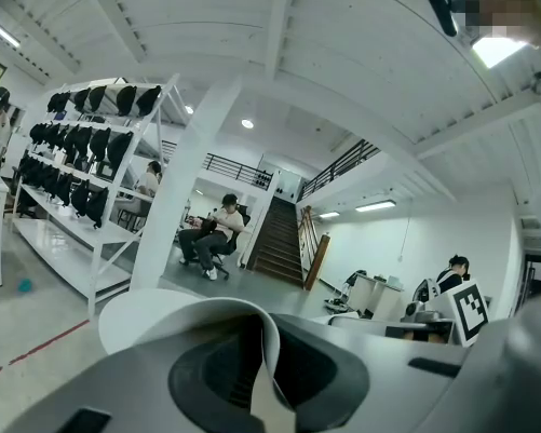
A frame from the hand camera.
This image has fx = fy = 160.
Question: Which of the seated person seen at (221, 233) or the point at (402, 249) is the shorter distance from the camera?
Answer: The seated person seen at (221, 233)

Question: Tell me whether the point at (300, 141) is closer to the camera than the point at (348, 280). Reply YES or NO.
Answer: NO

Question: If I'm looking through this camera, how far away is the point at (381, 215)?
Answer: Approx. 369 centimetres

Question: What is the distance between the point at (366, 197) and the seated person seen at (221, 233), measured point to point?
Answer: Approx. 357 centimetres

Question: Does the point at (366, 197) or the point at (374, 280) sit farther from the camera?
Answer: The point at (366, 197)

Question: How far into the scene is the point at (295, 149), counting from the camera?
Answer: Approx. 742 centimetres

